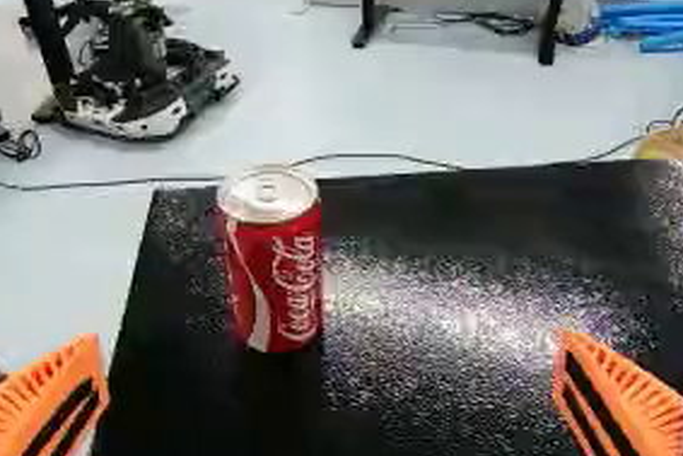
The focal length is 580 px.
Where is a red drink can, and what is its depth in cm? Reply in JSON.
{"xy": [269, 264], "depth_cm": 31.4}
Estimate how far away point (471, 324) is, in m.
0.370
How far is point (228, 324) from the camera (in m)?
0.375
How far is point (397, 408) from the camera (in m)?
0.324
